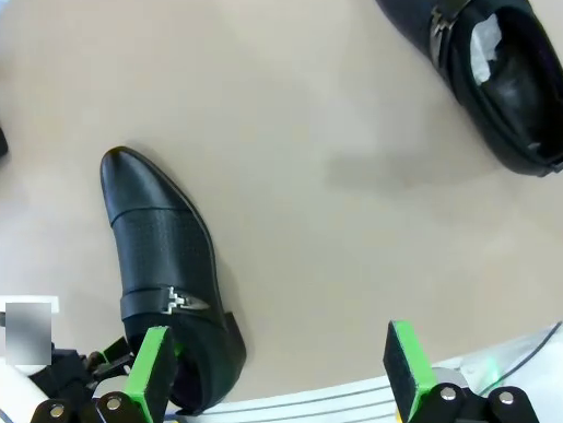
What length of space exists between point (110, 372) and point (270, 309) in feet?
0.561

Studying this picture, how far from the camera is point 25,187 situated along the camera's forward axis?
446 mm

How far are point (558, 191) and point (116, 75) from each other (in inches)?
17.21

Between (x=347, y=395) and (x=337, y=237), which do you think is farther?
(x=347, y=395)

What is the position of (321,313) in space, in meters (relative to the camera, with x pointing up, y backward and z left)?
(-0.100, -0.383, -0.040)

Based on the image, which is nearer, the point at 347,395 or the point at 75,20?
the point at 75,20

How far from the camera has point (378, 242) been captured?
1.141 ft

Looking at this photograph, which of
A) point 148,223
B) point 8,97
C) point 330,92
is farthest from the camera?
point 8,97

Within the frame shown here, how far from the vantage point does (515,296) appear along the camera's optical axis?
1.071 ft

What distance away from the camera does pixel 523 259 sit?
0.315 meters

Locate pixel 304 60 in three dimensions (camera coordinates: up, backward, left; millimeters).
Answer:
(128, -320, -20)

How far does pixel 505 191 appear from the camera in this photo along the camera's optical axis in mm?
305

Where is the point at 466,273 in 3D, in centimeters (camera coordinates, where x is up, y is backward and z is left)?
(-5.6, -33.4, -16.9)

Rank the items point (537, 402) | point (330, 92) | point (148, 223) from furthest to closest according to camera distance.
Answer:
point (537, 402), point (148, 223), point (330, 92)

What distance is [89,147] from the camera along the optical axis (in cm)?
40.1

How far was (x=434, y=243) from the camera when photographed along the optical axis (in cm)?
33.4

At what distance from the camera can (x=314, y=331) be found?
39.1 centimetres

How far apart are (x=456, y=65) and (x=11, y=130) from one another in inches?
19.93

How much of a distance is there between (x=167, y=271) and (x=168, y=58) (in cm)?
20.0

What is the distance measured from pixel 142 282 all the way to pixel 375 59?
279 millimetres

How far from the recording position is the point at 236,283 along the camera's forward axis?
1.307 ft

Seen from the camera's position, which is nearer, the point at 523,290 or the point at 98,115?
the point at 523,290

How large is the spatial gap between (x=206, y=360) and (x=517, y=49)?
1.187 feet
